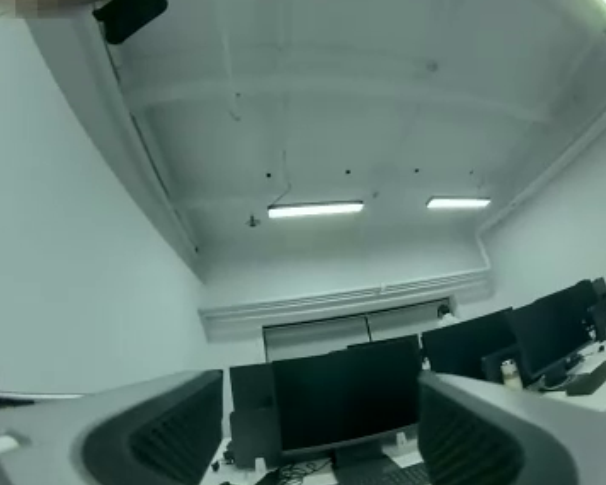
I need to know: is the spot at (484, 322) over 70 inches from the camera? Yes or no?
no
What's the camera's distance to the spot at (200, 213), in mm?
approximately 3534 millimeters
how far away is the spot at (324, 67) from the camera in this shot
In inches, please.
approximately 82.6 inches
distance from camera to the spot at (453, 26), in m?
approximately 1.739 meters
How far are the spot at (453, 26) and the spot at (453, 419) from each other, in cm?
approximately 296.5 centimeters
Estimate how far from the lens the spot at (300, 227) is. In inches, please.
approximately 160.3 inches
